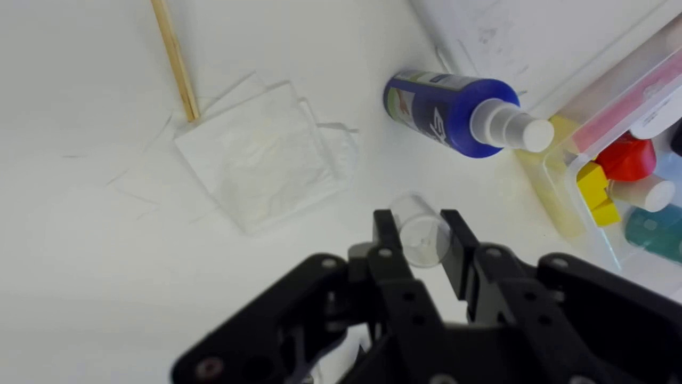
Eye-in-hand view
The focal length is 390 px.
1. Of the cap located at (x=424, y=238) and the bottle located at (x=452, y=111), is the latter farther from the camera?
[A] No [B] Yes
B
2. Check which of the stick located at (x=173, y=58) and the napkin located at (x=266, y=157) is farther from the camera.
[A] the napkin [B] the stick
A
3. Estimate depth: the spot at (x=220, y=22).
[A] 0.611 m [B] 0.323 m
B
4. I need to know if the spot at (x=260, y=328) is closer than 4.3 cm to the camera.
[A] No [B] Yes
A
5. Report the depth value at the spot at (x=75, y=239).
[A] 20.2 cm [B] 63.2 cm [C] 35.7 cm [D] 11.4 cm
C
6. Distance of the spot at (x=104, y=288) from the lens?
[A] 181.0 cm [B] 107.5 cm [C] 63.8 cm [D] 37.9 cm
D
